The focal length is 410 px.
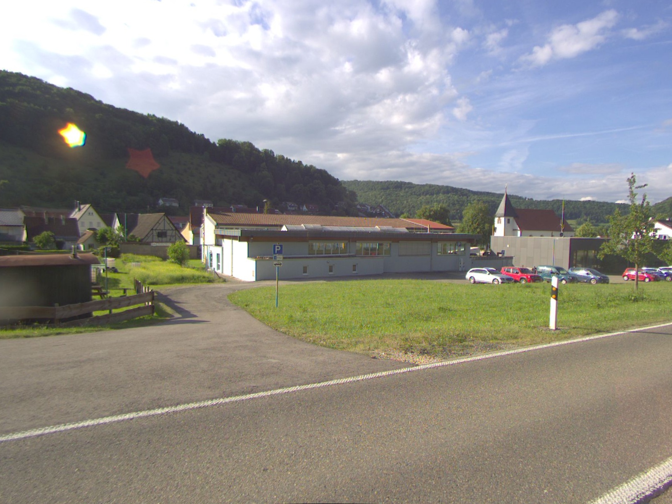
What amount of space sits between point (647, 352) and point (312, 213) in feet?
220

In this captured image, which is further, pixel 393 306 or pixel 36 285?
pixel 393 306

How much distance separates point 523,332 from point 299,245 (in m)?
38.1

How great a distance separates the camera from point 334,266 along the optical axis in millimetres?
45099

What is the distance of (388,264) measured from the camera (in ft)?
166

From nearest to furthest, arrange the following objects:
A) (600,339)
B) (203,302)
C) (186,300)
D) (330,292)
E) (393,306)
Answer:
1. (600,339)
2. (393,306)
3. (203,302)
4. (186,300)
5. (330,292)

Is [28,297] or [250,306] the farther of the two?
[250,306]

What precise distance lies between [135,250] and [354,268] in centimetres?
4611

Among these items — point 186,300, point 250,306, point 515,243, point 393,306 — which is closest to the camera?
point 393,306

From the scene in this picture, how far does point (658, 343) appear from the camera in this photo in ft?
23.6

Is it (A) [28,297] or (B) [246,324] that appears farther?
(A) [28,297]

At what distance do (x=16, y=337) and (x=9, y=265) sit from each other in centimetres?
430

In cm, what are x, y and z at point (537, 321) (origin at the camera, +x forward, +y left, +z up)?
(950, -461, -154)

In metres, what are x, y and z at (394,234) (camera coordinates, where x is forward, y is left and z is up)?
(50.73, -7.10, 2.07)

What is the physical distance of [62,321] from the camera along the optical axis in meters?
11.5

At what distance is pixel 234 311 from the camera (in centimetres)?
1534

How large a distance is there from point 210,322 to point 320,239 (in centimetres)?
3511

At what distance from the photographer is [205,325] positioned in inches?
413

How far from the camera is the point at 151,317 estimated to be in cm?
1335

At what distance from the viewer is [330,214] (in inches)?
2907

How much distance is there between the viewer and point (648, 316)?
10.4 meters

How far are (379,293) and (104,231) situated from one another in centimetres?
7425

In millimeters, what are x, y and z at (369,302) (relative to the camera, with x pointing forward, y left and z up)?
(18004, -1451, -2118)
